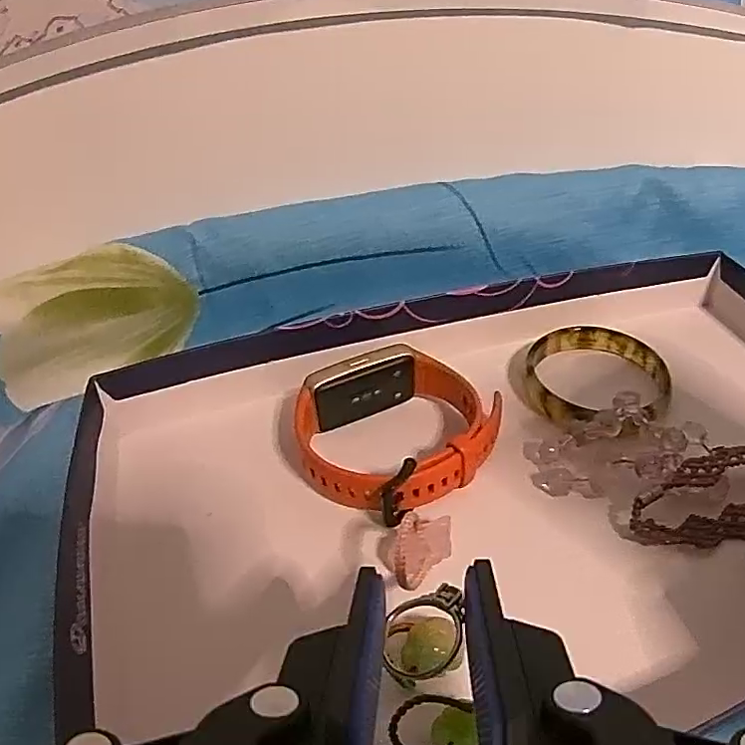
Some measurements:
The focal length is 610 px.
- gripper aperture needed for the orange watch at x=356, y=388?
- 6.8 centimetres.
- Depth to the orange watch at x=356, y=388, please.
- 22.1 centimetres.
